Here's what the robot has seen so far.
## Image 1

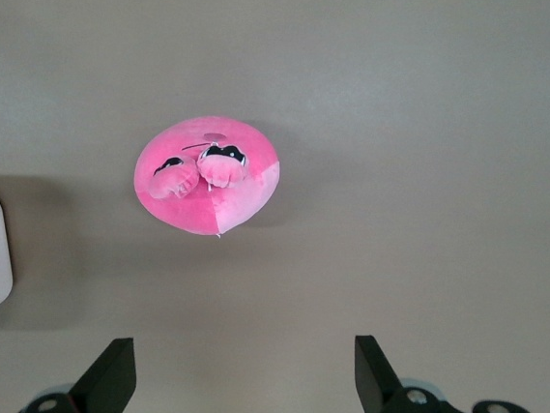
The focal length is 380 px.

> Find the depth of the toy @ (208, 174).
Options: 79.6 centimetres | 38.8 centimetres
38.8 centimetres
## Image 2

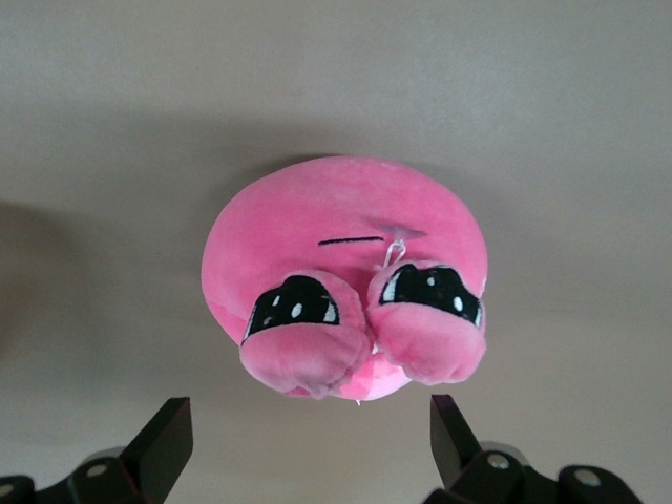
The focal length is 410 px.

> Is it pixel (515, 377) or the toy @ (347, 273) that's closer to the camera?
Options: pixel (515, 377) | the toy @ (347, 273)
the toy @ (347, 273)
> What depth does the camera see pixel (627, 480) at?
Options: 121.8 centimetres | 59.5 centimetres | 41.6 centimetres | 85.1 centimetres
41.6 centimetres
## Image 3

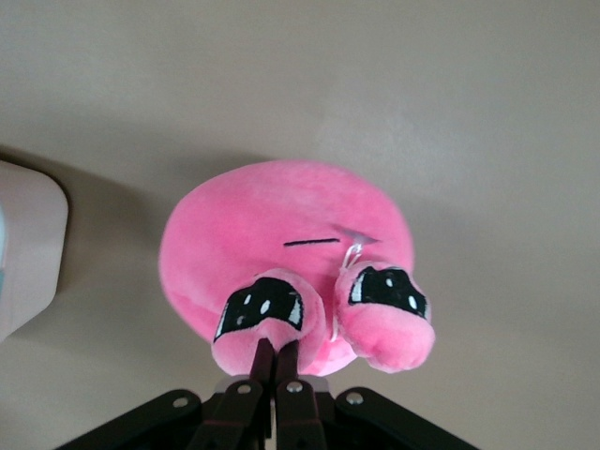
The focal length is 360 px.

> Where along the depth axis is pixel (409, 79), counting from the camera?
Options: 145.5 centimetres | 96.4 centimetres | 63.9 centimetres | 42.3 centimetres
42.3 centimetres
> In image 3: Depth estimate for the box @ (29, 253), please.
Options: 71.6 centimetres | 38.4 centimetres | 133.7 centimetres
38.4 centimetres
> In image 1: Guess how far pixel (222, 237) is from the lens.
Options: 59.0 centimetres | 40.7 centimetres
59.0 centimetres
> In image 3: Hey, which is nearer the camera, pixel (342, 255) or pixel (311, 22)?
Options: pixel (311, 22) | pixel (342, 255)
pixel (342, 255)
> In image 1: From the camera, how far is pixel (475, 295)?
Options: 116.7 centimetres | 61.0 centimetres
61.0 centimetres
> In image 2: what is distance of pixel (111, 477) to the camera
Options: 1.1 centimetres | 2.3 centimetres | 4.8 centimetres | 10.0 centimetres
10.0 centimetres
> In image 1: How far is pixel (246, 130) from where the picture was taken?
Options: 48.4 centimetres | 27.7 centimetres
48.4 centimetres
